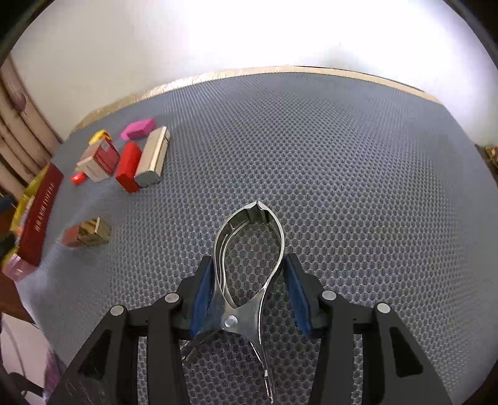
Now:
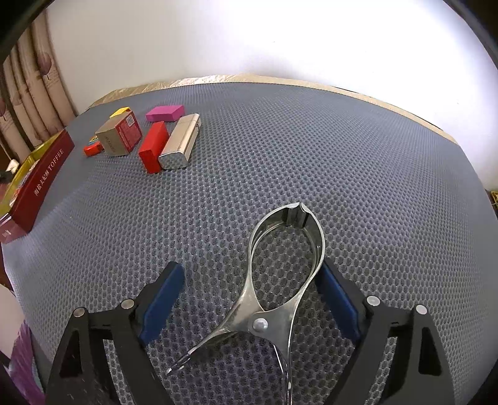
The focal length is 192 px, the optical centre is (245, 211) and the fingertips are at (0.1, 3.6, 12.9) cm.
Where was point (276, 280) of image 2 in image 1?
[245, 277]
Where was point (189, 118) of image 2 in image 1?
[157, 132]
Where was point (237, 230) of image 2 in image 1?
[208, 234]
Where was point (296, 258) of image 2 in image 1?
[262, 253]
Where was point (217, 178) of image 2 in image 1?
[187, 187]
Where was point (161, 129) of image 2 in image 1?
[132, 150]
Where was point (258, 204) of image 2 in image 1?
[224, 207]
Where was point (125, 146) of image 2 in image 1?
[105, 171]
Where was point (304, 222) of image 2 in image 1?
[266, 218]
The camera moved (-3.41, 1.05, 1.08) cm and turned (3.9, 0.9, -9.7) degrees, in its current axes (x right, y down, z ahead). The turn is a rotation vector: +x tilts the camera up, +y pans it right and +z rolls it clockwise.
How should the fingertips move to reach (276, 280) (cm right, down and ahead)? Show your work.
In image 1: (245, 277)
Lens distortion: small
With the camera's turn undone = (245, 277) rotated by (-3.9, -0.9, 9.7) degrees = (229, 291)
Parallax in x = 229 - 276 = -47 px
Pixels from centre = 229 - 245 = -16 px
Depth = (focal length × move right - pixels from centre × move ahead) / parallax = (192 × (-3.41) - (-16) × 1.08) / (-47) = (-654.72 - (-17.28)) / (-47) = -637.44 / (-47) = 13.6 cm
Right of the camera ≈ 2.3 cm
Down from the camera ≈ 5.2 cm
Offset = (right, down, depth) - fingertips = (2.3, 5.2, 13.6) - (0.1, 3.6, 12.9) = (2.2, 1.6, 0.7) cm
Between the fingers? maybe
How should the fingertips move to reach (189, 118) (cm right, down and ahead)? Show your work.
In image 1: (157, 132)
Lens distortion: too large to triangulate
Depth by eye ≈ 23.2 cm
Right of the camera ≈ -7.8 cm
Down from the camera ≈ -12.8 cm
Offset = (right, down, depth) - fingertips = (-7.8, -12.8, 23.2) - (0.1, 3.6, 12.9) = (-7.9, -16.4, 10.3) cm
Between the fingers? no
